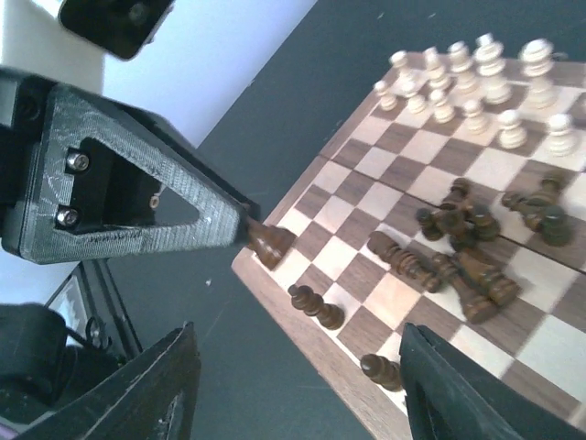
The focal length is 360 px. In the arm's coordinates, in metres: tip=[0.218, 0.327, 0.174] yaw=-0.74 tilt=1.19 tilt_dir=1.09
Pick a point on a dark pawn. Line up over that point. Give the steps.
Dark pawn: at (383, 371)
Going straight down, the gripper lands at: (444, 421)
Error right in the picture ≈ -0.020 m
Error up in the picture ≈ 0.021 m
Picture right, in the arm's axes = (cos(yaw), sin(yaw)) = (cos(-0.74), sin(-0.74)) = (0.738, -0.674)
Picture up, in the arm's axes = (-sin(yaw), cos(yaw)) = (0.674, 0.738)
Move = error right * picture right + error up * picture up = -0.020 * (0.738, -0.674) + 0.021 * (0.674, 0.738) = (-0.001, 0.029) m
Target = tip + move = (0.218, 0.327) + (-0.001, 0.029) = (0.217, 0.356) m
Distance to move = sqrt((-0.001)^2 + 0.029^2) = 0.029 m
Lined up already (within 0.02 m)? 0.029 >= 0.02, so no
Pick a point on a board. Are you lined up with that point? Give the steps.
Board: at (389, 164)
Going straight down, the gripper lands at: (444, 421)
Error right in the picture ≈ 0.002 m
Error up in the picture ≈ 0.193 m
Picture right, in the arm's axes = (cos(yaw), sin(yaw)) = (cos(-0.74), sin(-0.74)) = (0.738, -0.674)
Picture up, in the arm's axes = (-sin(yaw), cos(yaw)) = (0.674, 0.738)
Move = error right * picture right + error up * picture up = 0.002 * (0.738, -0.674) + 0.193 * (0.674, 0.738) = (0.132, 0.141) m
Target = tip + move = (0.218, 0.327) + (0.132, 0.141) = (0.350, 0.468) m
Distance to move = sqrt(0.132^2 + 0.141^2) = 0.193 m
Lined up (within 0.02 m)? 0.193 >= 0.02, so no
